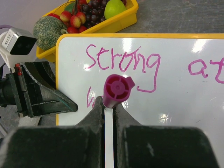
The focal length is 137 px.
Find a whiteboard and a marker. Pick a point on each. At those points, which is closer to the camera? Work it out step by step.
Whiteboard: at (182, 105), depth ≈ 16.7 cm
Marker: at (117, 89), depth ≈ 6.8 cm
Depths: 6.8 < 16.7
Answer: marker
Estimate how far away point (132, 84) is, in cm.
7.1
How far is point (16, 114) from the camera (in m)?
0.467
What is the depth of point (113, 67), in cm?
20.3
